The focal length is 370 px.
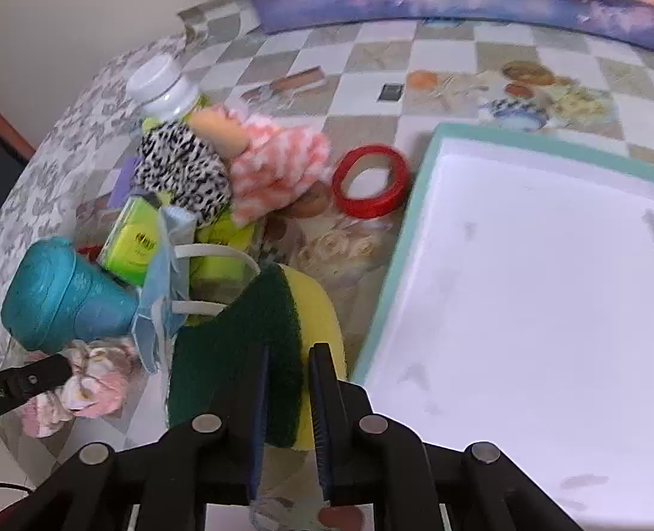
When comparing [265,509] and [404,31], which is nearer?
[265,509]

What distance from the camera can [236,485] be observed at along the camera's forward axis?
0.06 meters

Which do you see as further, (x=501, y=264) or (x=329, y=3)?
(x=329, y=3)

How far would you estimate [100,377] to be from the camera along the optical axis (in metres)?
0.18

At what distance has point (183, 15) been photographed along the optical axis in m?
0.46

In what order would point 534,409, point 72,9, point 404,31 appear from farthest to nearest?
point 72,9 > point 404,31 > point 534,409

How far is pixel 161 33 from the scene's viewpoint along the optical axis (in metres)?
0.57

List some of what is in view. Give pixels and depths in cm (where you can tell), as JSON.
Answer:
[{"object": "floral scrunchie", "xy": [87, 388], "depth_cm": 17.6}, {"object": "red tape ring", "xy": [371, 182]}, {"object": "white tray", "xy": [577, 314], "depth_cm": 17.8}, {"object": "yellow-green pack", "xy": [137, 242], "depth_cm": 26.3}]

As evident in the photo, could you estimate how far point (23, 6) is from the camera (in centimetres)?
49.3

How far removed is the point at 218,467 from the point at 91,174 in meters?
0.46

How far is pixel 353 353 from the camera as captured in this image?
211 mm

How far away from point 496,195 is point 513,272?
5.5cm

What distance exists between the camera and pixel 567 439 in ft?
0.49

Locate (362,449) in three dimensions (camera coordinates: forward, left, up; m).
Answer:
(0.074, -0.009, -0.041)

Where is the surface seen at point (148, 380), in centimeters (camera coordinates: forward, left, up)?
(24.0, 13.0, -8.7)

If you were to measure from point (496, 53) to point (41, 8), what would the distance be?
95.4 cm

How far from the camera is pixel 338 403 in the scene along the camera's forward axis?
8.8cm

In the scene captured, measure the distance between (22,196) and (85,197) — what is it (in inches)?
9.66
